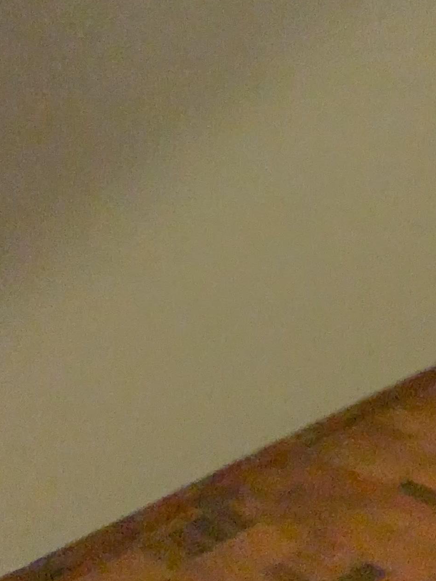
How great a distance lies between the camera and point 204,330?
287 cm

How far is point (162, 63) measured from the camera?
252 cm

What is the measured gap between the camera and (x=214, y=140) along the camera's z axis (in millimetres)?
2716

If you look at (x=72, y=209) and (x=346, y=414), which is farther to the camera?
(x=346, y=414)

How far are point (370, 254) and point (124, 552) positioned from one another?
5.61ft

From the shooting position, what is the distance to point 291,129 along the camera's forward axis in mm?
2953

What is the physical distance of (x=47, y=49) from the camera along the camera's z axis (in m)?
2.25

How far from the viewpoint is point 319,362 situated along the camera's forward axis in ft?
11.1

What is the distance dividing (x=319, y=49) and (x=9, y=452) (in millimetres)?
1961

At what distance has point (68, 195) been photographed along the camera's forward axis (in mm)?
2386

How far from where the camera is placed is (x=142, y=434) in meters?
2.76

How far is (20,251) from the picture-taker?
7.59 feet

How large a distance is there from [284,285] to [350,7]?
124cm

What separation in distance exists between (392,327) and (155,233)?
1.57 meters

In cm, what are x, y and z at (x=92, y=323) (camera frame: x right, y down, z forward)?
(-43, 11, 254)

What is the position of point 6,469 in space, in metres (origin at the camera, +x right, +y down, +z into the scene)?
(-0.68, 0.57, 2.41)

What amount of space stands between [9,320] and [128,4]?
3.62 feet

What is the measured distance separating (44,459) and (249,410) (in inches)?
37.1

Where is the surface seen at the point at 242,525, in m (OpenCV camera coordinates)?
(0.09, 0.86, 2.77)
